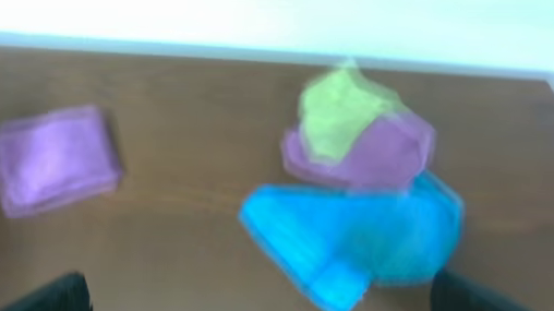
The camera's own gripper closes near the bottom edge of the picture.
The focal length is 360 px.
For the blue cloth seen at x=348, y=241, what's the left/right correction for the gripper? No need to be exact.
125 millimetres to the right

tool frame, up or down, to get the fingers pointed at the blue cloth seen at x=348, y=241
down

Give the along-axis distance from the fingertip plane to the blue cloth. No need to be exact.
324 millimetres

